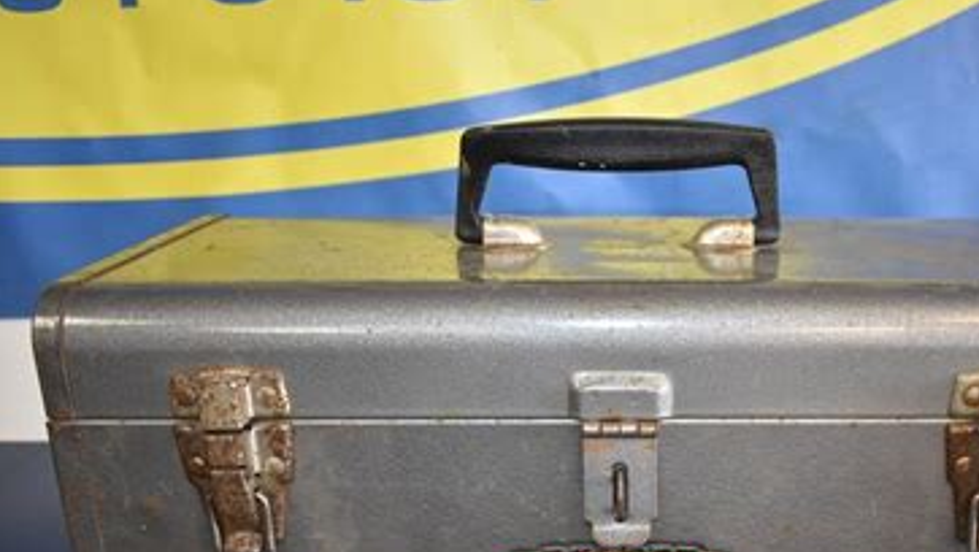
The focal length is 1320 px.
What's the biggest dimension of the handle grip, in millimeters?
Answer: 140
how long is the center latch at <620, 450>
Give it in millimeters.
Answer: 71
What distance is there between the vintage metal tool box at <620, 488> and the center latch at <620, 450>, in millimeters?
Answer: 16
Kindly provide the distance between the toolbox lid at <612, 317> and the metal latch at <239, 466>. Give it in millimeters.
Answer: 162
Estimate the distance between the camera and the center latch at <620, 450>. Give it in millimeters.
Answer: 540
